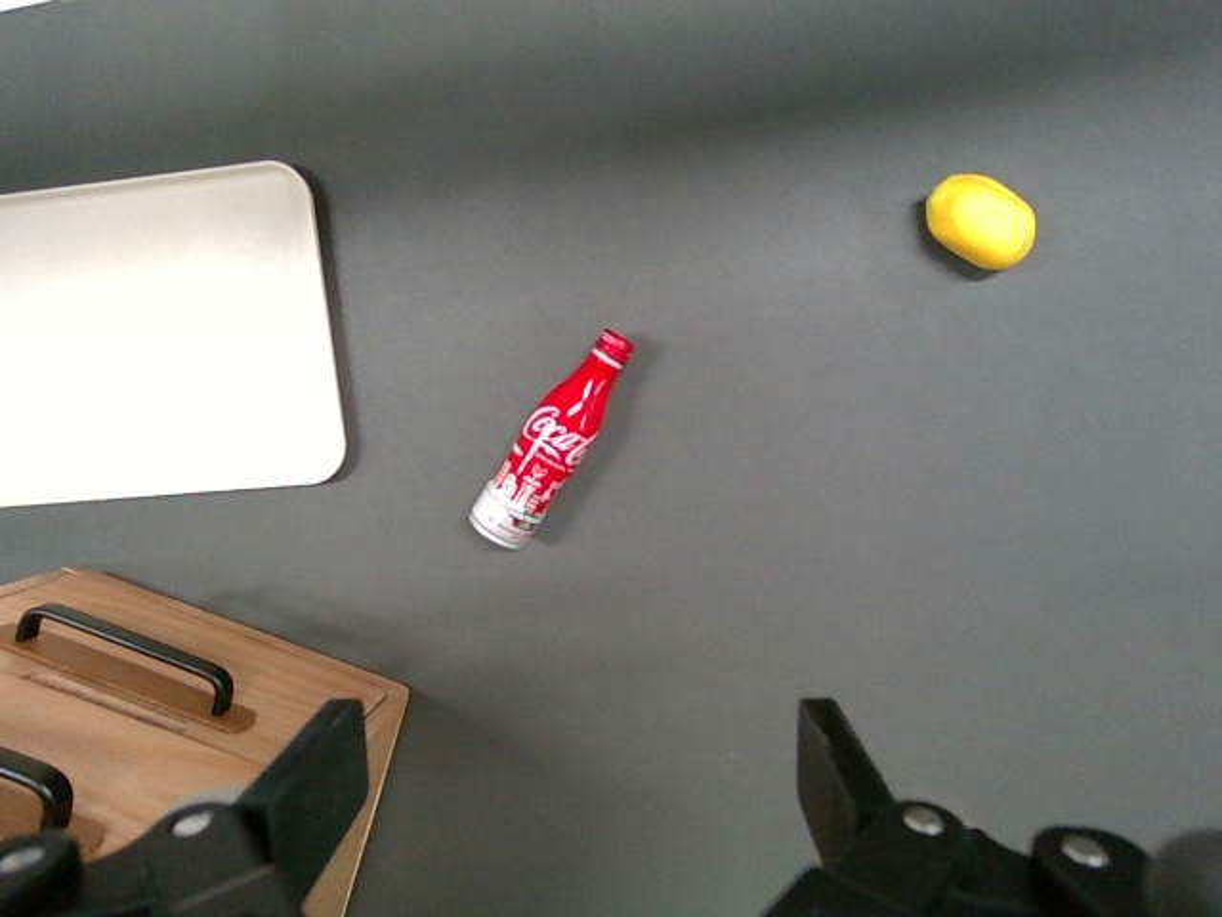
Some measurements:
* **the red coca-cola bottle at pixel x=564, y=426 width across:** 5.3 centimetres
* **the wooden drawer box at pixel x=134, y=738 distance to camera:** 49.0 centimetres
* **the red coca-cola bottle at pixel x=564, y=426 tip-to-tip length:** 19.2 centimetres
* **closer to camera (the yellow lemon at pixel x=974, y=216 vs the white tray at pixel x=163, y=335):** the yellow lemon
